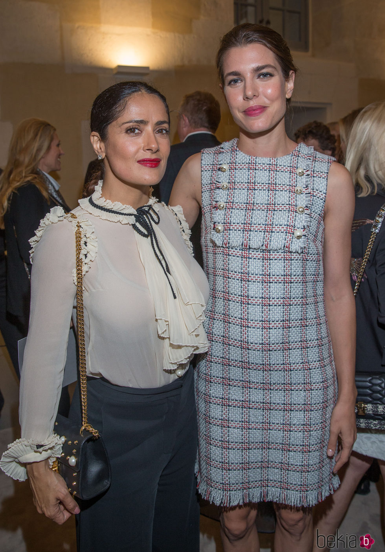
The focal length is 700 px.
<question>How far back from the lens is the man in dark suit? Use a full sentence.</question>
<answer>The man in dark suit has a depth from the camera of 3.04 metres.</answer>
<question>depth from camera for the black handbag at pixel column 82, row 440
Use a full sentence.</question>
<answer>The camera sees the black handbag at pixel column 82, row 440 at a depth of 1.51 metres.</answer>
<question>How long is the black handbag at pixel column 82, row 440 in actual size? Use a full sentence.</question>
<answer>Physically, the black handbag at pixel column 82, row 440 is about 0.62 metres in length.</answer>
